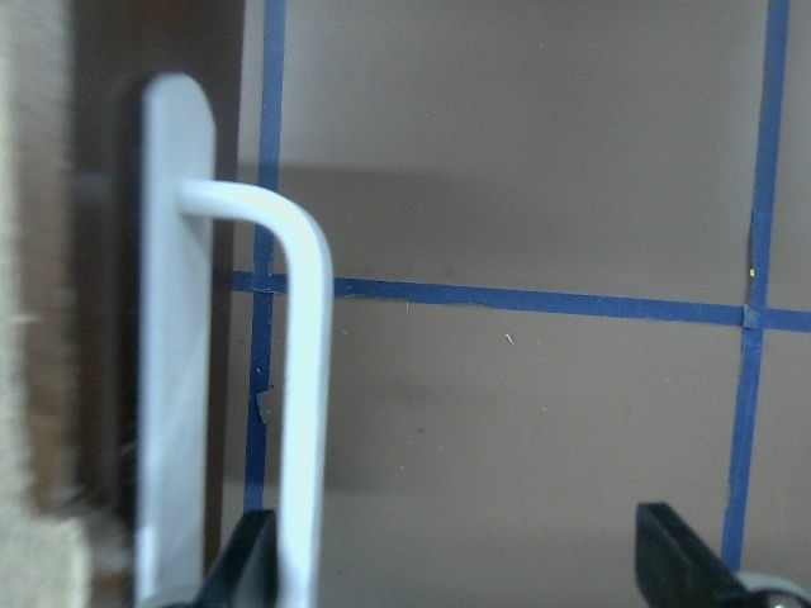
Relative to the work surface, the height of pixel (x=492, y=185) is zero centimetres.
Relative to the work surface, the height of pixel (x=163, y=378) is sixteen centimetres.
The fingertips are thirteen centimetres off the work surface.
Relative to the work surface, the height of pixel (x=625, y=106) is zero centimetres.
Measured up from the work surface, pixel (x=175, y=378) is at sixteen centimetres.
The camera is twenty-nine centimetres above the work surface.
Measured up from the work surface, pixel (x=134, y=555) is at seventeen centimetres.
